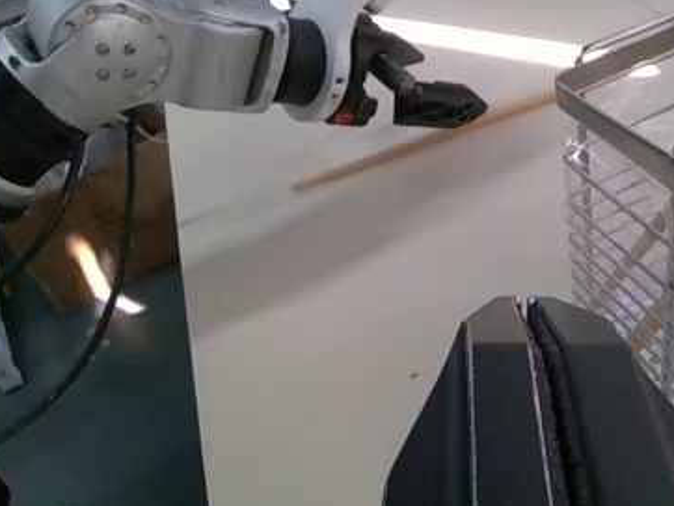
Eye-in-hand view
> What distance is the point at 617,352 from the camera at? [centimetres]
7.3 centimetres
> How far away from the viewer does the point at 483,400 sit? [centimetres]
6.8 centimetres
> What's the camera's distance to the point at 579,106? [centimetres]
23.4 centimetres
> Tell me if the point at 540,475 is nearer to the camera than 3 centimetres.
no
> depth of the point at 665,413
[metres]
0.066 metres
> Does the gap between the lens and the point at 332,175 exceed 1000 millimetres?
no
